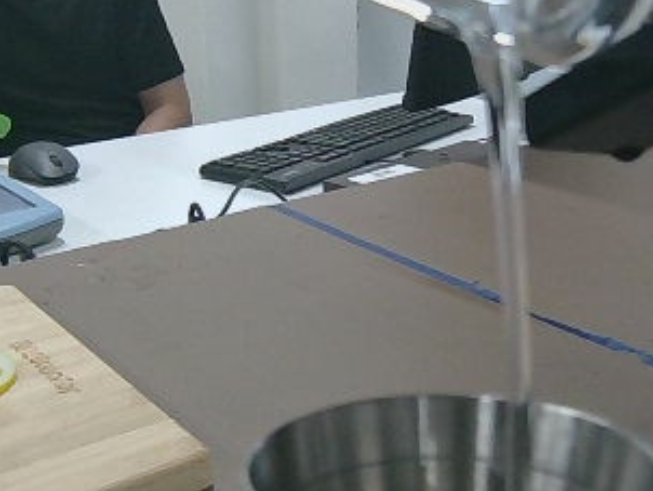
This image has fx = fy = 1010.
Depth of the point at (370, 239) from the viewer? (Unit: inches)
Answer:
Maybe 28.2 in.
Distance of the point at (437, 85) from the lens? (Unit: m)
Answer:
The depth is 0.967 m.
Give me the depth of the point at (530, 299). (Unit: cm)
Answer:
Approximately 60.4 cm.
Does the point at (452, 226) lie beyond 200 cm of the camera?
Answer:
no
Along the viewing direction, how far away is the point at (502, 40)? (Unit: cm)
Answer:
Around 12.7 cm.
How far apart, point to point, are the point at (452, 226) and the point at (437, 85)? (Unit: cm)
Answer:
Around 26.7 cm.
